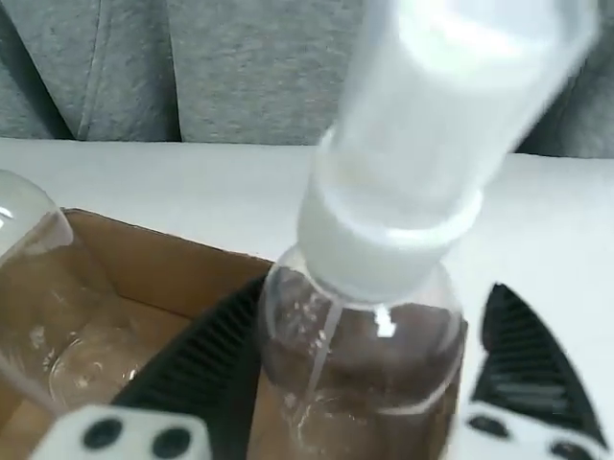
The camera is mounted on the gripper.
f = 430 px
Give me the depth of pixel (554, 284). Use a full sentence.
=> The distance from the camera to pixel (554, 284) comes out to 207 mm.
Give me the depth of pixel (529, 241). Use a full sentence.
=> The distance from the camera to pixel (529, 241) comes out to 226 mm.
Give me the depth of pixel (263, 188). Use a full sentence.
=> The distance from the camera to pixel (263, 188) comes out to 260 mm.
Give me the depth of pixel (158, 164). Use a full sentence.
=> The distance from the camera to pixel (158, 164) comes out to 280 mm.
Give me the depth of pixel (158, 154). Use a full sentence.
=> The distance from the camera to pixel (158, 154) comes out to 287 mm.
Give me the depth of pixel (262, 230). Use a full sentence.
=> The distance from the camera to pixel (262, 230) comes out to 235 mm.
